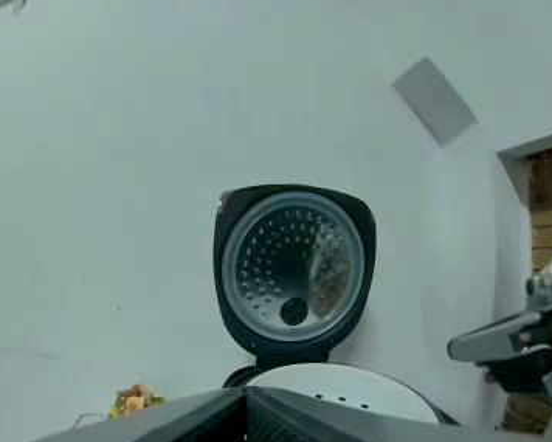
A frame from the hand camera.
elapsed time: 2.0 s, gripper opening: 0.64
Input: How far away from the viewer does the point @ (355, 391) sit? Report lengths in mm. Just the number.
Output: 279
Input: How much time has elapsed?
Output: 2.0 s
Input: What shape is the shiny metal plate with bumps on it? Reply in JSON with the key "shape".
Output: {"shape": "round"}
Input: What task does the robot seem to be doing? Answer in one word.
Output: Cooking
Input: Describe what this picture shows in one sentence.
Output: A rice cooker with its dark lid standing open sits on a pale surface, with gripper fingers at the bottom edge and part of another mechanical device on the right.
